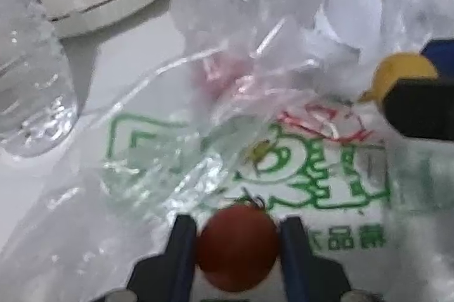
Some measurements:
### is the small red tomato at pixel x=238, y=252 too wide for a gripper opening of 1 centimetre?
a. Yes
b. No
a. Yes

### To get to the small red tomato at pixel x=238, y=252, which way along the depth axis does the printed plastic bag at pixel x=302, y=204 move, closer to the camera or farther from it?
a. farther
b. closer
b. closer

### Toward which side of the image, left or right, must the printed plastic bag at pixel x=302, y=204 move to be horizontally centred?
a. right
b. left
b. left

